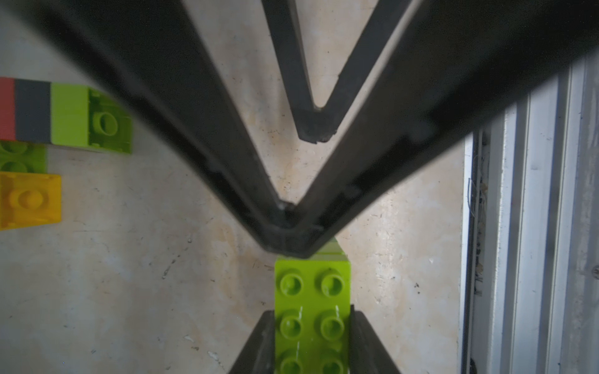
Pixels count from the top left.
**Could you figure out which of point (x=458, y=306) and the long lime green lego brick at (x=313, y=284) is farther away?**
point (x=458, y=306)

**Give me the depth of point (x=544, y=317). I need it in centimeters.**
around 16.1 centimeters

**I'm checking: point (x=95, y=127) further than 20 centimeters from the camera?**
nope

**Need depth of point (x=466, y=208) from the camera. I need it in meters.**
around 0.157 meters

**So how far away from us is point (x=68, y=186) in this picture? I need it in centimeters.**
around 14.1 centimeters

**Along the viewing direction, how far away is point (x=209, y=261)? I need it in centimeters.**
around 14.8 centimeters

